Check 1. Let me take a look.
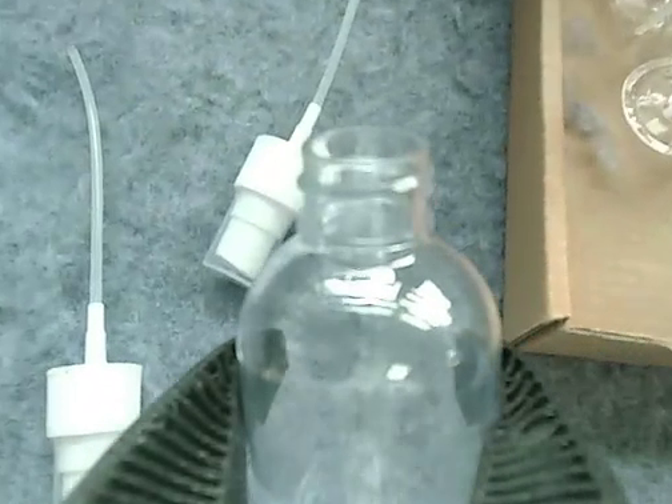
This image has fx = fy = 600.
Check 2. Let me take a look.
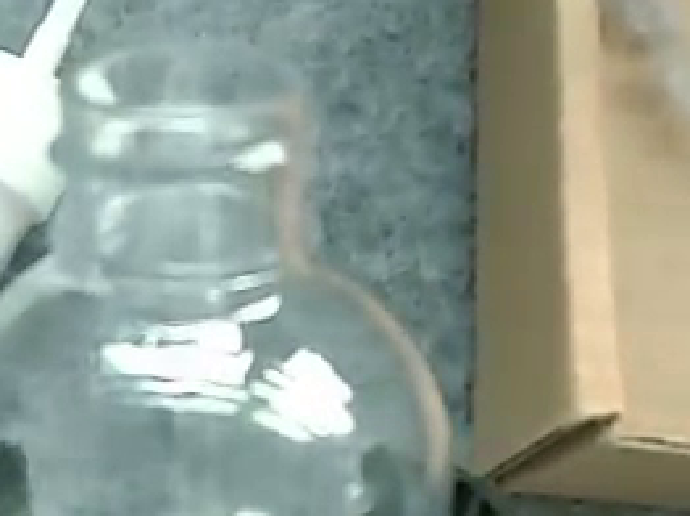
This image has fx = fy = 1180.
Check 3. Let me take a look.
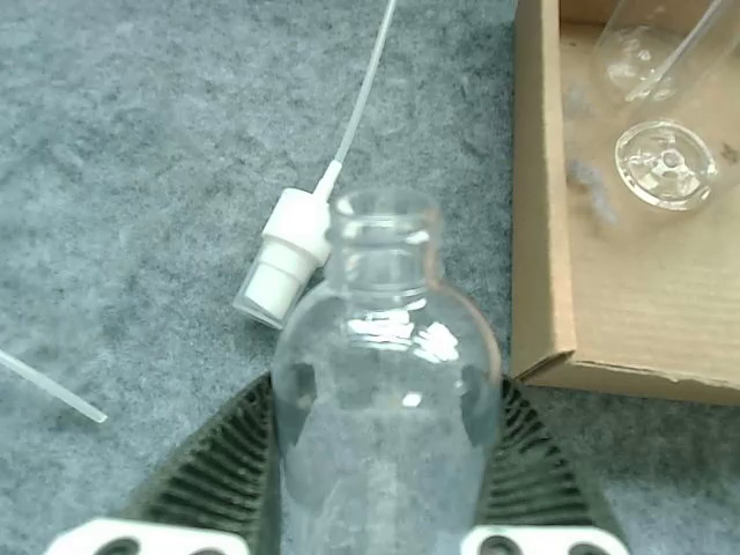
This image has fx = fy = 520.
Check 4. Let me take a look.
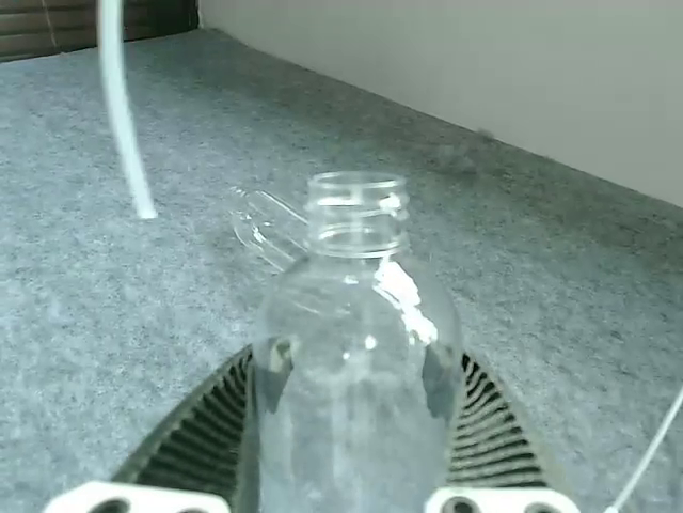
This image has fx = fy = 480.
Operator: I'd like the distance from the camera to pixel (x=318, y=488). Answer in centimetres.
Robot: About 9.8 centimeters
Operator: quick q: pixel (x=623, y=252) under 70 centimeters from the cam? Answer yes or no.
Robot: Yes
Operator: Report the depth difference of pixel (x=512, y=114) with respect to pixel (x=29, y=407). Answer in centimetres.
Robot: About 23.9 centimeters
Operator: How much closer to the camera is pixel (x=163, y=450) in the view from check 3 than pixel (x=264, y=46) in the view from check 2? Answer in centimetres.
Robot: 3.2 centimeters
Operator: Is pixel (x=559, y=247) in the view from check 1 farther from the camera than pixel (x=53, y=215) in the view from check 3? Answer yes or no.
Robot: No
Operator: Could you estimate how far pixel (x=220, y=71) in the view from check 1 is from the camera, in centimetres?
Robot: About 20.2 centimeters
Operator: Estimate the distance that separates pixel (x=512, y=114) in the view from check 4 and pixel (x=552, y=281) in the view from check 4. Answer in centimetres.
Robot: About 20.9 centimeters
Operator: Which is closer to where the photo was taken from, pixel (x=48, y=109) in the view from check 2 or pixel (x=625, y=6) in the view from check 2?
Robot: Pixel (x=48, y=109) in the view from check 2
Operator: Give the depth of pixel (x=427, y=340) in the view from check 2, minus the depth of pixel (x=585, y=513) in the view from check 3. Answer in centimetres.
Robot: 9.5 centimeters
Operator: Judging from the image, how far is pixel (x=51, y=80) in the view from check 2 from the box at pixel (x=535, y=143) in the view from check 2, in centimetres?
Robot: About 6.6 centimeters
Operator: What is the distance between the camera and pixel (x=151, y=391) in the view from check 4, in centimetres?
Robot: About 22.5 centimeters
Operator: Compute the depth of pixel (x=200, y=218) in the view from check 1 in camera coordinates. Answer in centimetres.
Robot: About 18.7 centimeters
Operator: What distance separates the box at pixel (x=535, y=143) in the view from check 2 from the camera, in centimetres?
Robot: About 15.1 centimeters
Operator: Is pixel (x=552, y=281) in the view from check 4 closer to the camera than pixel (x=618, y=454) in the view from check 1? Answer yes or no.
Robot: No
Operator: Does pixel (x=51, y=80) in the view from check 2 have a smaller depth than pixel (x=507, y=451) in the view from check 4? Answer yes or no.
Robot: No
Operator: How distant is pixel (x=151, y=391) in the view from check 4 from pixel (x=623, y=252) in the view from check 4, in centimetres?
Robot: About 31.3 centimeters
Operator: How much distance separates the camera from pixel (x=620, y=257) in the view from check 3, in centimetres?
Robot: About 17.9 centimeters
